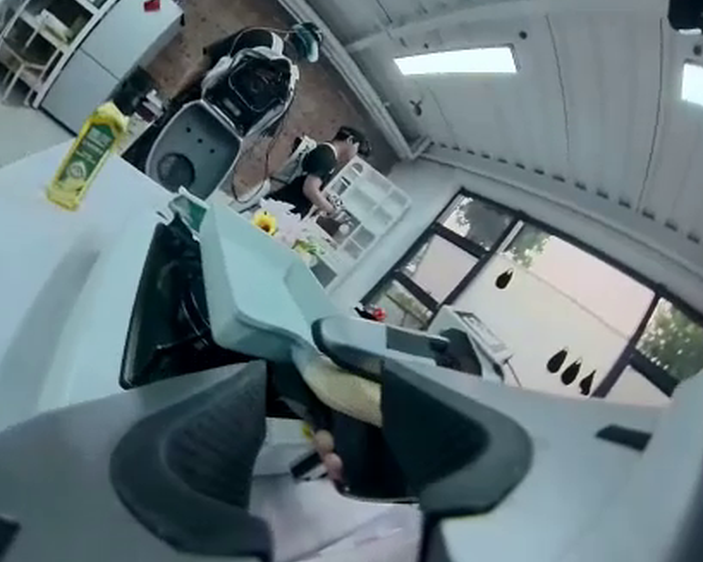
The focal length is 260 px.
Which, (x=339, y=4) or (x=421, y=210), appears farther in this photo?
(x=421, y=210)

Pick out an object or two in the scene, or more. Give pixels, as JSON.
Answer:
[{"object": "pale teal rectangular frying pan", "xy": [253, 287]}]

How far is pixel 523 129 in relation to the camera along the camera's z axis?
2197 mm

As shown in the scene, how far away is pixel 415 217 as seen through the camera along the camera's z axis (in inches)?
140.80

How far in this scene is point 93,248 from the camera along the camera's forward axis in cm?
23.2

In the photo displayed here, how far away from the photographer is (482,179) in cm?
318.0

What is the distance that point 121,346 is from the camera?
0.122 m

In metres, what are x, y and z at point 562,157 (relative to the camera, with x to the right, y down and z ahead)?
(2.202, -1.162, 2.092)

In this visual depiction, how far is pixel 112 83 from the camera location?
1.346 meters

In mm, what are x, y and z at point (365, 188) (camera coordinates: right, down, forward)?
(212, -1326, 3566)

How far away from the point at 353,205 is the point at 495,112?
2.176 m

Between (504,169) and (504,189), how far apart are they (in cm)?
26.3

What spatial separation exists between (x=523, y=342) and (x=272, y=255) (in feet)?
9.790

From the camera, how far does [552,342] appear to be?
7.763ft

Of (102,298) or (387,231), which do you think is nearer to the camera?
(102,298)

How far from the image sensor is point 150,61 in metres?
1.658

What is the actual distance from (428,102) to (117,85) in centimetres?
357.1

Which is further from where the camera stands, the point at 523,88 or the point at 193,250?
the point at 523,88
